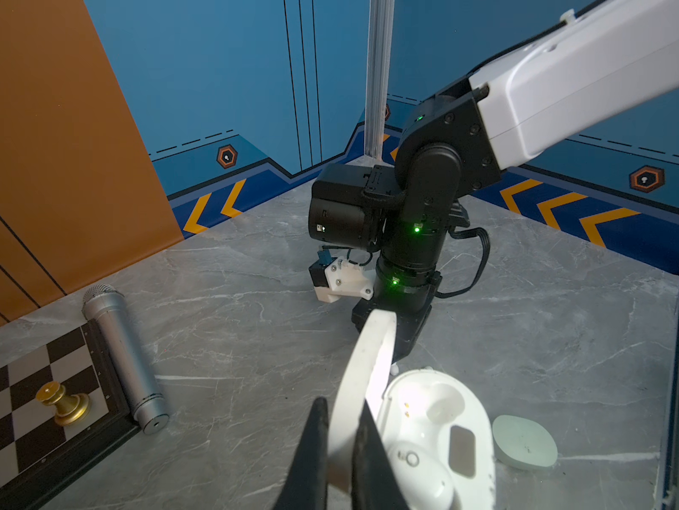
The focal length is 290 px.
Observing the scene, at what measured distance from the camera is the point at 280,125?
2.124ft

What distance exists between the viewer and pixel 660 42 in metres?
0.141

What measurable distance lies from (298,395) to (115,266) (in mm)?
425

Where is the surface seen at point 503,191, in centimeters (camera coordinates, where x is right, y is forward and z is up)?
(39.4, 68.4, 14.3)

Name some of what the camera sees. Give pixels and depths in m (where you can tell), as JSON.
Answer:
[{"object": "white charging case", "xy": [436, 424]}, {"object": "mint earbud", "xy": [525, 441], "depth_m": 0.286}]

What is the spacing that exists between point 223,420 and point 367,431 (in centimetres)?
31.4

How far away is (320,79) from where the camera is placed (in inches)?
26.44

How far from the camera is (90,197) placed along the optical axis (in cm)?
45.5

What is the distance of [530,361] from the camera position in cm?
37.5

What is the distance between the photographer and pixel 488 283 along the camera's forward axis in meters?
0.474

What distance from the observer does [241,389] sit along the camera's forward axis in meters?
0.353

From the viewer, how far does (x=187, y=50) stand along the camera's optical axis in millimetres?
465

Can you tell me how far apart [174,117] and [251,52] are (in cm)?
18.7

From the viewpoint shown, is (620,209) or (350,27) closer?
(620,209)

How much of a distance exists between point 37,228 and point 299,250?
1.295ft

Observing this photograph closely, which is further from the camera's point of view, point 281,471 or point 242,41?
point 242,41

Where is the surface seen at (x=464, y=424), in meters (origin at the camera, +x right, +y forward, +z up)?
(0.045, 0.104, -0.057)

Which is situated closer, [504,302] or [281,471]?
[281,471]
